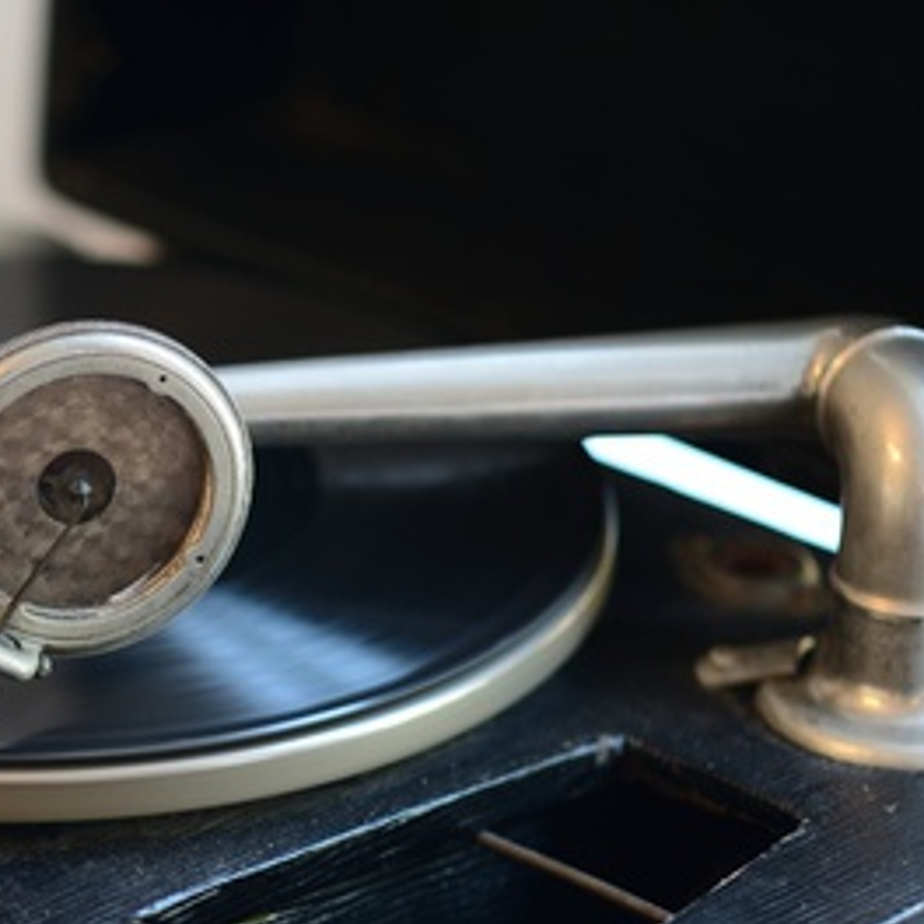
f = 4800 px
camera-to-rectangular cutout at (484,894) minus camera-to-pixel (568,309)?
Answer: -21.8 cm
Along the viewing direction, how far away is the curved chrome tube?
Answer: 93.4 cm
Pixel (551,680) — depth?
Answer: 95.3 cm
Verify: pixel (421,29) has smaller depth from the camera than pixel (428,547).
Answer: no
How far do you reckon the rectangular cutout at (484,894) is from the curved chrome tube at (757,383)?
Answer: 11.5 cm
